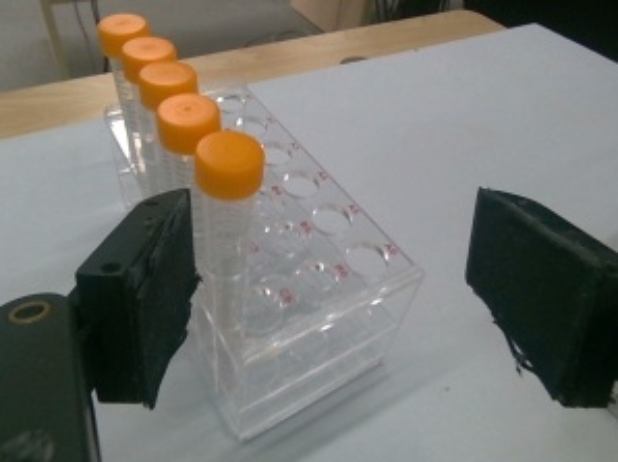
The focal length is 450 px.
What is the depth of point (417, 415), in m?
0.203
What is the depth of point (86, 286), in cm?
6.9
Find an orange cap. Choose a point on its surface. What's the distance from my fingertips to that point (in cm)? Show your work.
Where the fingertips would meet: pixel (323, 243), depth ≈ 11.4 cm
Orange cap: pixel (229, 158), depth ≈ 13.2 cm
Ahead = object depth - fingertip depth = 13.2 - 11.4 = 1.8 cm
Right of the fingertips ≈ -2.6 cm
Down from the fingertips ≈ -2.4 cm
Distance = √(ahead² + right² + down²) = √(1.8² + (-2.6)² + (-2.4)²) = 4.0 cm
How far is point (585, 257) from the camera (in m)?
0.069
